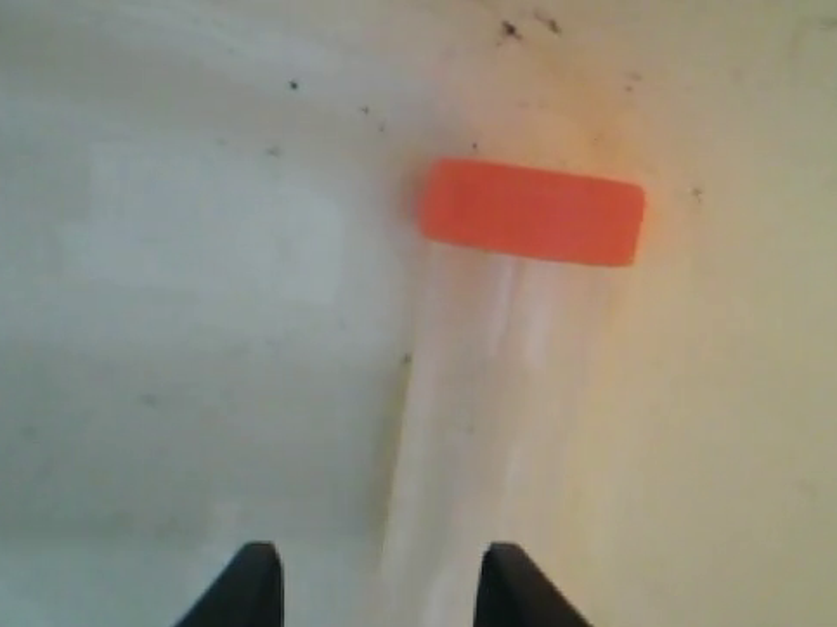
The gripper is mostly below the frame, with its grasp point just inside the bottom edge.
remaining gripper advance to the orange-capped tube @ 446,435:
4 cm
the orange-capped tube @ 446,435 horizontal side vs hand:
right
